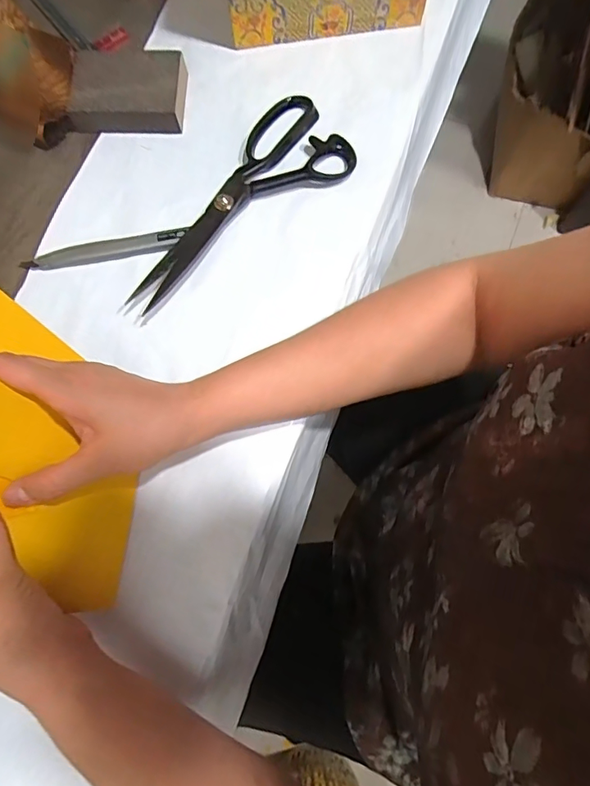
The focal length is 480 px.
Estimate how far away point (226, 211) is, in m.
0.405
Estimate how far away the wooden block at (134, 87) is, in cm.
44.0
